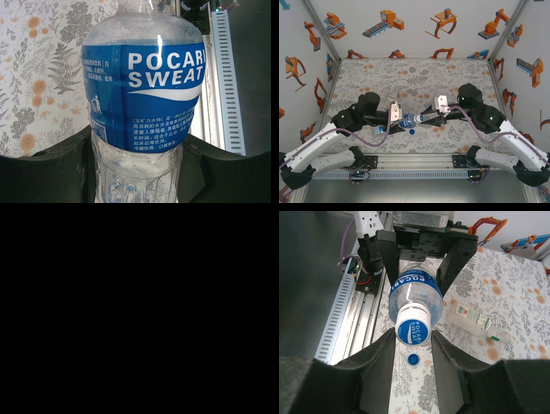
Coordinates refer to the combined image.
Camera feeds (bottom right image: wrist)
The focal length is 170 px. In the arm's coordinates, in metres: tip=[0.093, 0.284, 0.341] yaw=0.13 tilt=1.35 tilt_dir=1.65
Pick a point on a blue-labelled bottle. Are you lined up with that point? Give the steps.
Blue-labelled bottle: at (415, 293)
Going straight down, the gripper lands at: (413, 333)
Gap right in the image ≈ 0.001 m
Gap up in the image ≈ 0.040 m
Image right, in the arm's axes = (cos(yaw), sin(yaw)) = (cos(0.13), sin(0.13)) = (0.992, 0.130)
Image up, in the arm's axes = (-sin(yaw), cos(yaw)) = (-0.130, 0.992)
Move = gap right × image right + gap up × image up = 0.001 × (0.992, 0.130) + 0.040 × (-0.130, 0.992) = (-0.004, 0.040) m
Goal = tip + move = (0.093, 0.284) + (-0.004, 0.040) = (0.089, 0.324) m
Distance to move = √((-0.004)² + 0.040²) = 0.040 m
Lined up (within 0.02 m)? 0.040 ≥ 0.02, so no
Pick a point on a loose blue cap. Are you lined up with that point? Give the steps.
Loose blue cap: at (413, 359)
Going straight down, the gripper lands at: (413, 333)
Gap right in the image ≈ 0.070 m
Gap up in the image ≈ 0.044 m (measured parallel to the ground, though from here the point appears below the landing spot)
Image right, in the arm's axes = (cos(yaw), sin(yaw)) = (cos(0.13), sin(0.13)) = (0.992, 0.130)
Image up, in the arm's axes = (-sin(yaw), cos(yaw)) = (-0.130, 0.992)
Move = gap right × image right + gap up × image up = 0.070 × (0.992, 0.130) + 0.044 × (-0.130, 0.992) = (0.064, 0.053) m
Goal = tip + move = (0.093, 0.284) + (0.064, 0.053) = (0.157, 0.337) m
Distance to move = √(0.064² + 0.053²) = 0.083 m
Lined up (within 0.02 m)? 0.083 ≥ 0.02, so no
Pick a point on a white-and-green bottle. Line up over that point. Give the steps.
White-and-green bottle: at (475, 321)
Going straight down, the gripper lands at: (413, 333)
Gap right in the image ≈ 0.248 m
Gap up in the image ≈ 0.150 m
Image right, in the arm's axes = (cos(yaw), sin(yaw)) = (cos(0.13), sin(0.13)) = (0.992, 0.130)
Image up, in the arm's axes = (-sin(yaw), cos(yaw)) = (-0.130, 0.992)
Move = gap right × image right + gap up × image up = 0.248 × (0.992, 0.130) + 0.150 × (-0.130, 0.992) = (0.227, 0.181) m
Goal = tip + move = (0.093, 0.284) + (0.227, 0.181) = (0.320, 0.465) m
Distance to move = √(0.227² + 0.181²) = 0.290 m
Lined up to begin with (within 0.02 m)? 0.290 ≥ 0.02, so no
